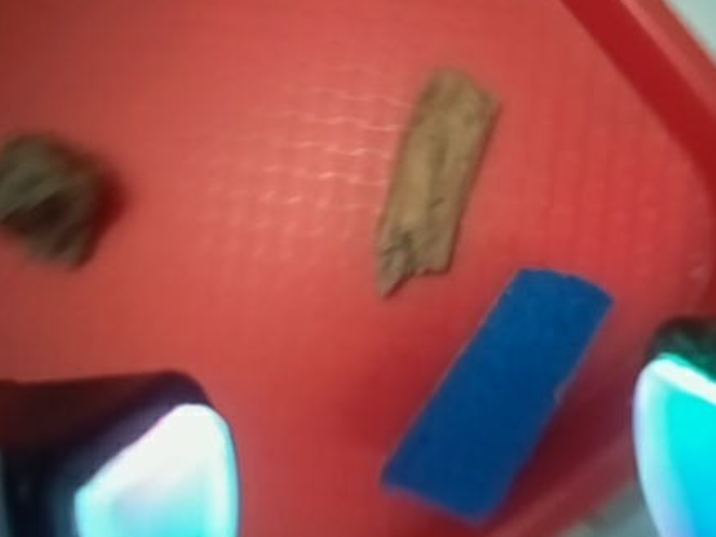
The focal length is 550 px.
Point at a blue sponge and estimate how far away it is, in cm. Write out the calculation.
Pixel: (498, 395)
Edges: (432, 505), (569, 276)
Apparent size = √((569 - 432)² + (505 - 276)²) = 267 px
Actual size ≈ 6.8 cm
Depth = focal length · actual size / apparent size = 550 · 6.8 / 267 = 14.0 cm
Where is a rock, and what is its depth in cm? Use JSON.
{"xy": [40, 196], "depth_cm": 13.5}
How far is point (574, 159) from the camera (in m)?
0.16
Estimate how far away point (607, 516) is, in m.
0.15
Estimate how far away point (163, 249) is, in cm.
16.1
